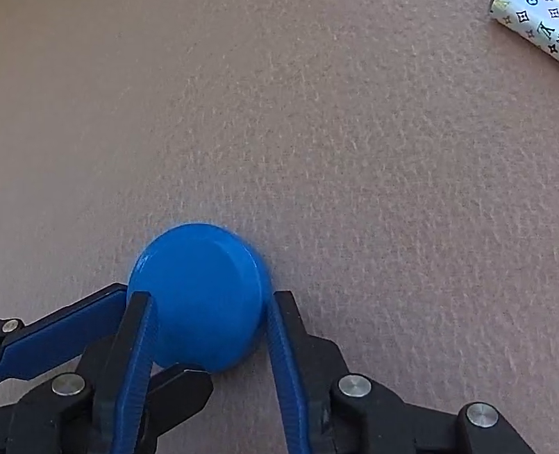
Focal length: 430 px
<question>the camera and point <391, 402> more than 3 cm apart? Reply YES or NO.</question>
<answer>YES</answer>
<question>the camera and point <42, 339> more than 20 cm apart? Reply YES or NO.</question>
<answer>NO</answer>
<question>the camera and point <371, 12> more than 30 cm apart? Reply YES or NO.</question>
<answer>NO</answer>
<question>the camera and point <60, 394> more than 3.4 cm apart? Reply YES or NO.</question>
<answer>YES</answer>
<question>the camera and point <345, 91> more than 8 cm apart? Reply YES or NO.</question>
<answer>YES</answer>
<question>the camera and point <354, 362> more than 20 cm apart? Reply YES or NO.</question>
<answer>NO</answer>
